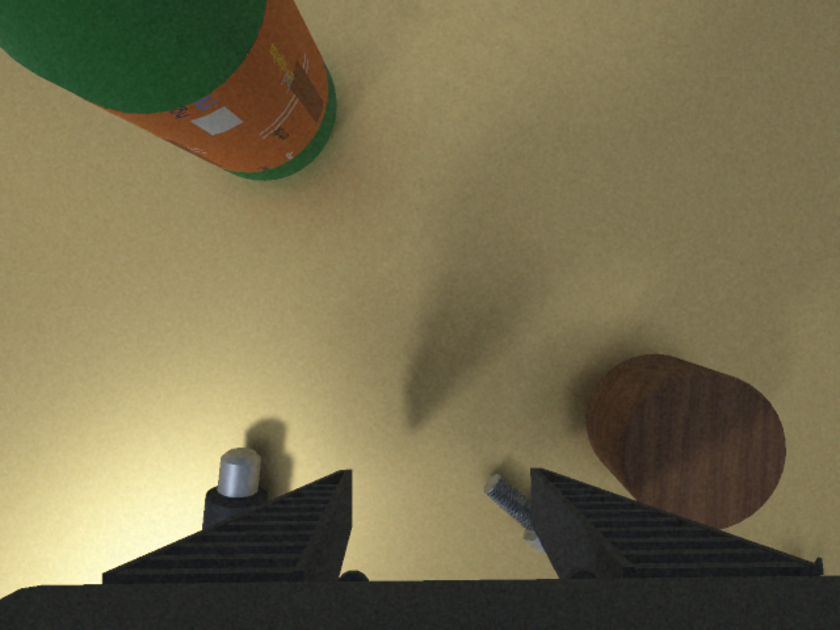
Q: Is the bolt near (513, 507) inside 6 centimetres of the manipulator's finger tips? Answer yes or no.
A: yes
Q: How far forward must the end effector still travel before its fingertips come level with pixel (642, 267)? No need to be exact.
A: 2 centimetres
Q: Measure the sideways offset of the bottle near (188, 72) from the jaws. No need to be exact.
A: left by 5 centimetres
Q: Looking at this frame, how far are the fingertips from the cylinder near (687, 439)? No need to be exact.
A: 7 centimetres
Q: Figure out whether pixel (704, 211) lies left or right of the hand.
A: right
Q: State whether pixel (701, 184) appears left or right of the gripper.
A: right
